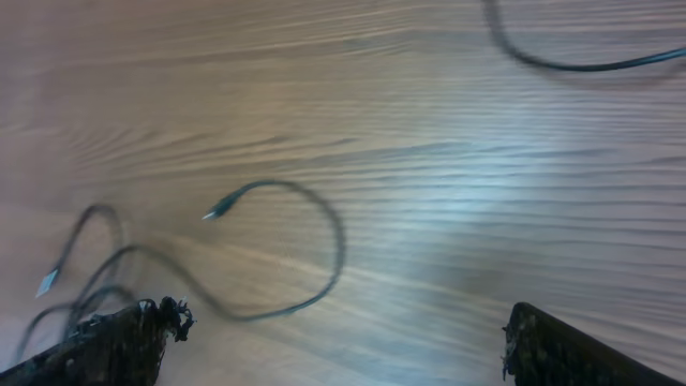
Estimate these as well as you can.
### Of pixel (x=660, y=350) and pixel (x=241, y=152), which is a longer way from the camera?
pixel (x=241, y=152)

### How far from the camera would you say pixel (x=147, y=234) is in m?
0.413

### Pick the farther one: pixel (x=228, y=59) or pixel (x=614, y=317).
pixel (x=228, y=59)

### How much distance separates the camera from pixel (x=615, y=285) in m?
0.243

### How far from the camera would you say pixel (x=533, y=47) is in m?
0.274

